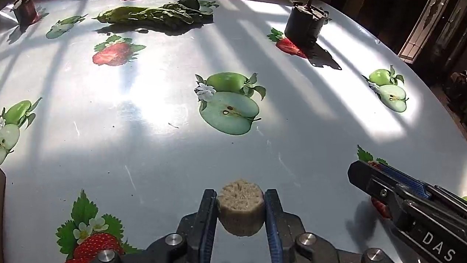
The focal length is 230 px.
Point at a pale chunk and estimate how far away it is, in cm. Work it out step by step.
Location: (240, 211)
Endpoints: (218, 209), (264, 206)
Size in the image = sqrt((264 - 218)^2 + (209 - 206)^2) = 46 px
True size: about 2.3 cm
Distance = focal length * true size / size in the image = 230 * 2.3 / 46 = 11.5 cm
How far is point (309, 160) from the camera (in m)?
0.200
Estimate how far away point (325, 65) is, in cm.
31.4
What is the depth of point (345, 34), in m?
0.394
